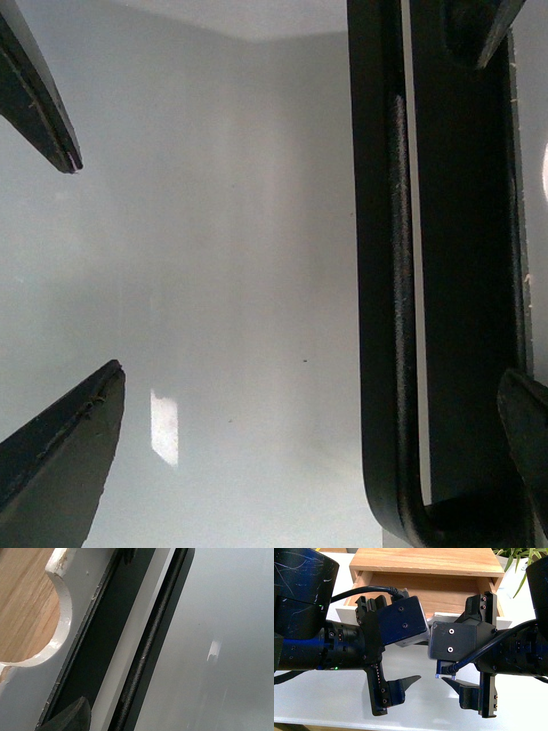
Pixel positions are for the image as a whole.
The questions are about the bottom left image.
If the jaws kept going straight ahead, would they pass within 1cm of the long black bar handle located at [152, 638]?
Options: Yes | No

No

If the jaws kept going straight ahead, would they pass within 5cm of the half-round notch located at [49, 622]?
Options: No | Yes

No

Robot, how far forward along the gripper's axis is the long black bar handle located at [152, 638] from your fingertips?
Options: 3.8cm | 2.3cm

2.3cm

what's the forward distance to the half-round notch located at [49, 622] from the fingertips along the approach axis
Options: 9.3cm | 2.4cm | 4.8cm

9.3cm

